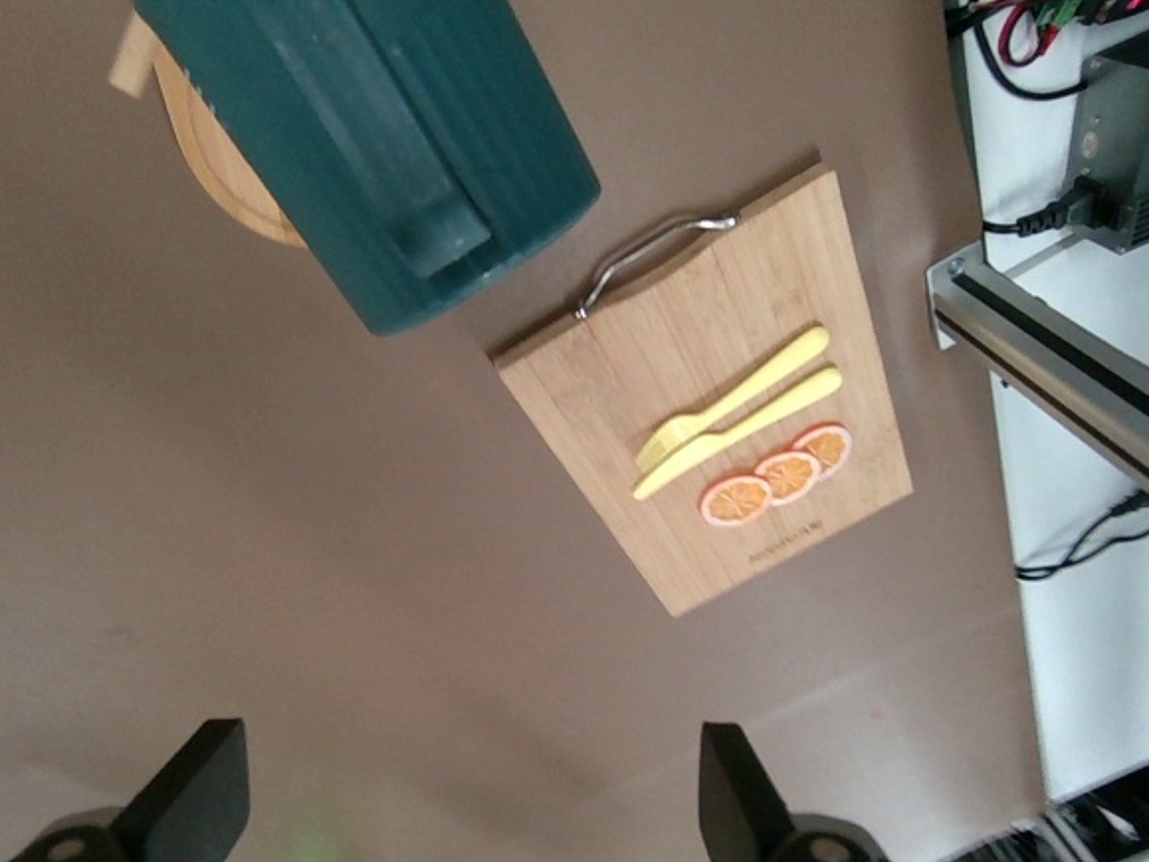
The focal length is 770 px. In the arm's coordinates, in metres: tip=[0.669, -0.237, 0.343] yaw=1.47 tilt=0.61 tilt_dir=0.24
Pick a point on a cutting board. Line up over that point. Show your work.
Cutting board: at (666, 343)
Going straight down, the gripper lands at: (357, 219)
Error right in the image ≈ 0.188 m
Error up in the image ≈ -0.097 m
Image right, in the arm's axes = (cos(yaw), sin(yaw)) = (cos(1.47), sin(1.47)) = (0.101, 0.995)
Image up, in the arm's axes = (-sin(yaw), cos(yaw)) = (-0.995, 0.101)
Move = error right · image right + error up · image up = 0.188 · (0.101, 0.995) + (-0.097) · (-0.995, 0.101) = (0.116, 0.177) m
New position = tip + move = (0.669, -0.237) + (0.116, 0.177) = (0.785, -0.060) m
Length of the move = √(0.116² + 0.177²) = 0.212 m
Lined up before the move (within 0.02 m)? 0.212 ≥ 0.02, so no
